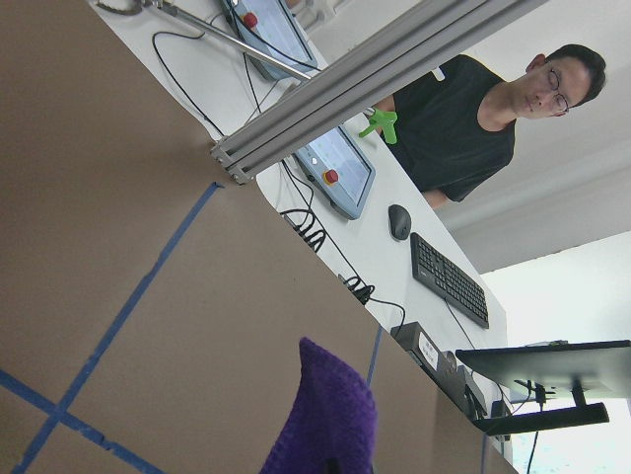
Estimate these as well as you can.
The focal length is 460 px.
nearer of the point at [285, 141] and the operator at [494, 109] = point at [285, 141]
